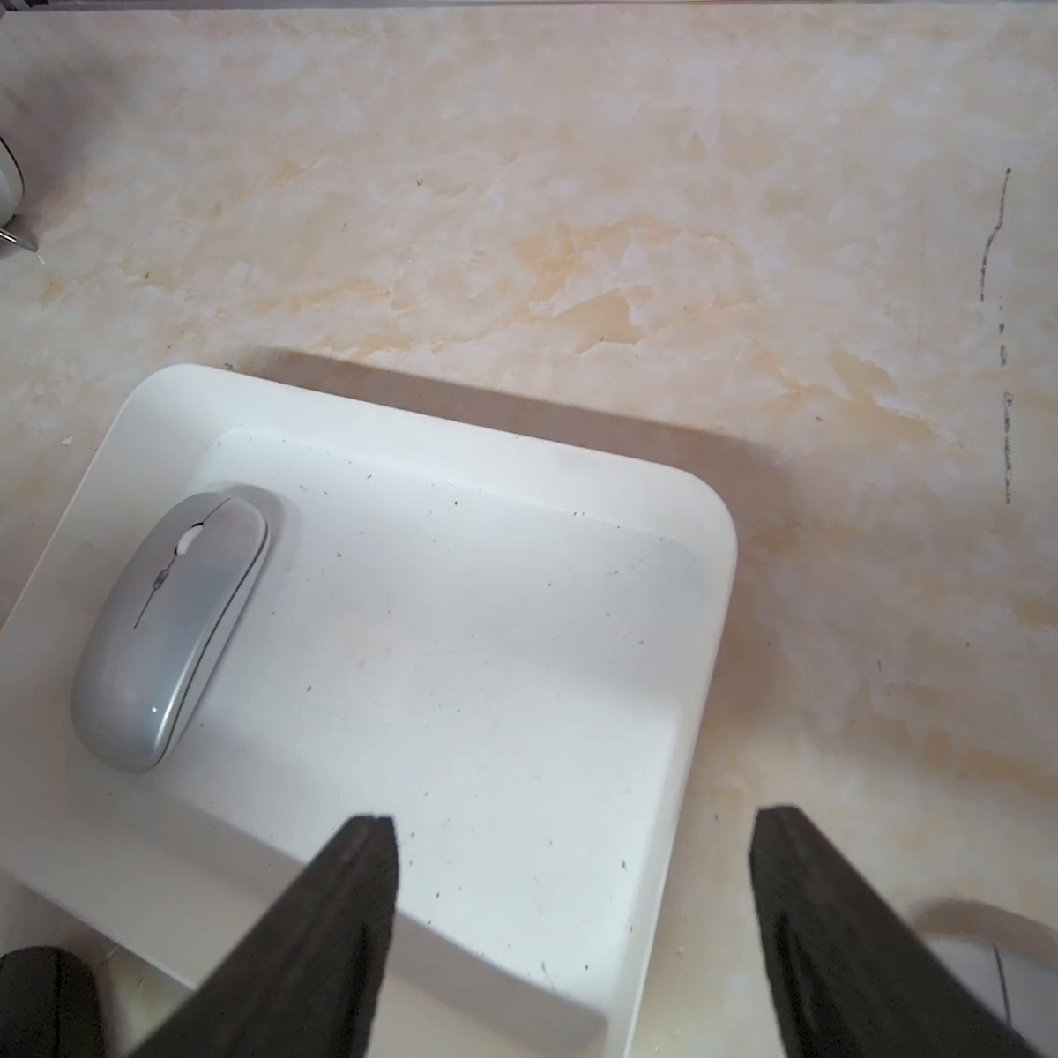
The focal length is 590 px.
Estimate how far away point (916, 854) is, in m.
0.186
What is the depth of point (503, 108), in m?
0.340
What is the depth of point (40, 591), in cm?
24.6
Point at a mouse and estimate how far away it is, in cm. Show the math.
Location: (175, 604)
Endpoints: (106, 599), (220, 653)
Size in the image = sqrt((220 - 106)**2 + (653 - 599)**2) = 126 px
True size ~ 5.4 cm
Depth = focal length * true size / size in the image = 590 * 5.4 / 126 = 25.3 cm
